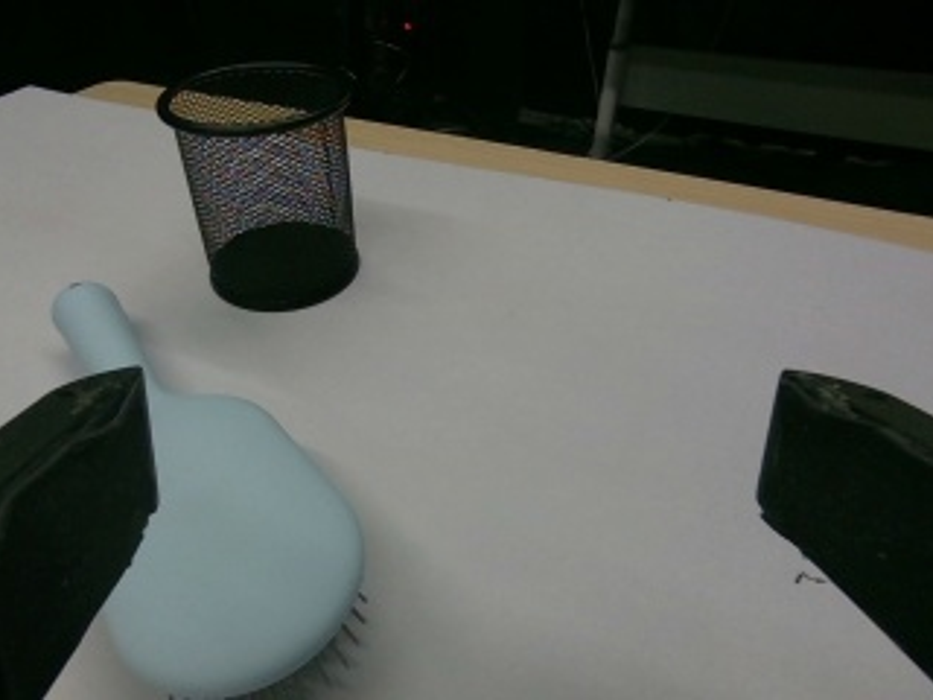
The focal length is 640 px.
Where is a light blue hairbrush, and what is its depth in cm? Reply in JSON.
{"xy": [228, 608], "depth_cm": 17.4}
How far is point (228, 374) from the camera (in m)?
0.293
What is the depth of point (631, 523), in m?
0.227
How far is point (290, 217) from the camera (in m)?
0.300
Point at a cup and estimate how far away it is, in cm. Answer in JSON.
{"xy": [228, 126], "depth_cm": 26.4}
